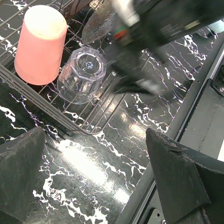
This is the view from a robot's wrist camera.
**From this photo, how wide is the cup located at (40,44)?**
The cup located at (40,44) measures 7.0 centimetres across.

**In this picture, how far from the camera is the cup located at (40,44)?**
The depth of the cup located at (40,44) is 28.1 centimetres.

